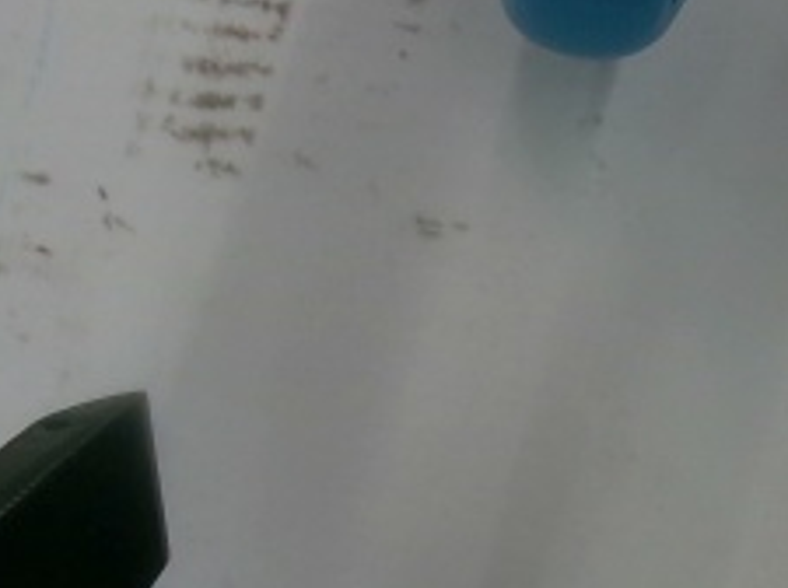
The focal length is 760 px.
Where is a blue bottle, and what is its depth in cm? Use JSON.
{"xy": [593, 19], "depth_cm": 17.8}
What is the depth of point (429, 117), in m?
0.231
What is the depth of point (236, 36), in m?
0.238
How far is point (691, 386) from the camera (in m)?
0.217
